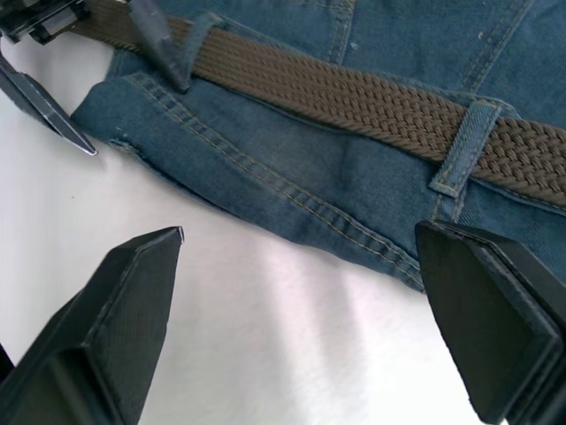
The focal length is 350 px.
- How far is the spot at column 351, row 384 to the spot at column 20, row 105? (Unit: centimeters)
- Estimated: 23.1 cm.
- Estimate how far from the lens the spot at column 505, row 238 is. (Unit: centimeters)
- Its depth is about 7.4 cm.
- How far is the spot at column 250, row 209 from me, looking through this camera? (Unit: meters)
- 0.187 m.
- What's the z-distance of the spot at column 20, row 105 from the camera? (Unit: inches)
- 7.6 in from the camera.
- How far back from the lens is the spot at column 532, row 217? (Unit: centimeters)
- Roughly 15.4 cm.
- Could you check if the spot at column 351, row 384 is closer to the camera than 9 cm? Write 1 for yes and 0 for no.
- 0
